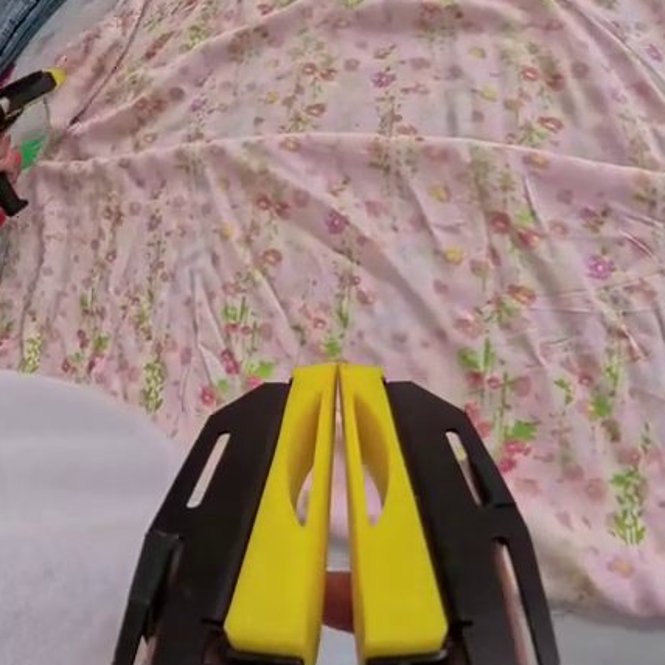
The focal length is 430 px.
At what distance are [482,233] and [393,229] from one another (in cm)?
6.3

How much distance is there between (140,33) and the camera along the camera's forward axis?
460 millimetres

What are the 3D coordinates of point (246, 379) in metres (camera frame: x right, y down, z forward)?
(-0.066, 0.036, 0.327)

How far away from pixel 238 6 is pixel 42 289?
38.8 centimetres

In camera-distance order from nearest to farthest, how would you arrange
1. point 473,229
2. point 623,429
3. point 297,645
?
1. point 297,645
2. point 623,429
3. point 473,229

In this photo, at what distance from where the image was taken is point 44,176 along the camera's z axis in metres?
0.47

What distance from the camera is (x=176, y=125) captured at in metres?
0.40

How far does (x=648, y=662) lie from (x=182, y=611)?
1.091 feet

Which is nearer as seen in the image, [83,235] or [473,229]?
[473,229]

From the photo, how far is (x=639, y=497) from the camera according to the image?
22.2cm

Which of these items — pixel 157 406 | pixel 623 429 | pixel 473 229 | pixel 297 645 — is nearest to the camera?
pixel 297 645

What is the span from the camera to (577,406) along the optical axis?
246mm

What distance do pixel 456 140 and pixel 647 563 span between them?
31.3cm

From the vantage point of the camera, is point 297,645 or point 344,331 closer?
point 297,645

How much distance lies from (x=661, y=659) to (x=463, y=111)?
422 millimetres

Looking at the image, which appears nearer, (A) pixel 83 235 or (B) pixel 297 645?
(B) pixel 297 645

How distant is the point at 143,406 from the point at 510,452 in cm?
29.6

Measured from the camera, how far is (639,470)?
8.87 inches

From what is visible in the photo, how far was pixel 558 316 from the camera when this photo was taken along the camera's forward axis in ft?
0.84

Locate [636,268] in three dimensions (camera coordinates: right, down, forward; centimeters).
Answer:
(19.5, -4.5, 24.2)

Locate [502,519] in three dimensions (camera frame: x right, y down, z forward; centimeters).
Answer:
(3.1, 3.3, 7.1)

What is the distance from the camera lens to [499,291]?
275 millimetres

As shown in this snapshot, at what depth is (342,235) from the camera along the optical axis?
32.2 cm
